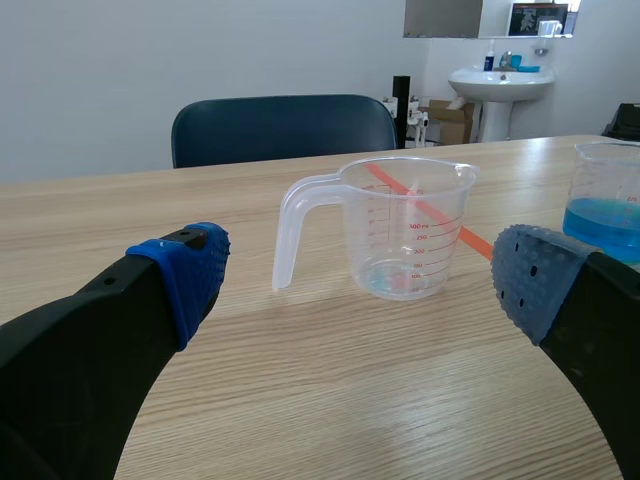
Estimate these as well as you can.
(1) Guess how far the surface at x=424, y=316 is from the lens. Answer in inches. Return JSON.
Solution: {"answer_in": 10.7}
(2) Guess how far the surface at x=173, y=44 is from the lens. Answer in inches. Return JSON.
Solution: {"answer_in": 66.0}
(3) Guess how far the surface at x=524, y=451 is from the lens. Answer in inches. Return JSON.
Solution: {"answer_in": 7.1}
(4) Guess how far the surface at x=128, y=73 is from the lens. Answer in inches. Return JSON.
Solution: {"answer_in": 64.1}
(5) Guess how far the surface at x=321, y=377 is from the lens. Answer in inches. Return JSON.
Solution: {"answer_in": 8.7}
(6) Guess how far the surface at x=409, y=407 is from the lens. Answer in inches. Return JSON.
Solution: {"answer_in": 8.0}
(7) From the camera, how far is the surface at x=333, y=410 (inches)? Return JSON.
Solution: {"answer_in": 8.0}
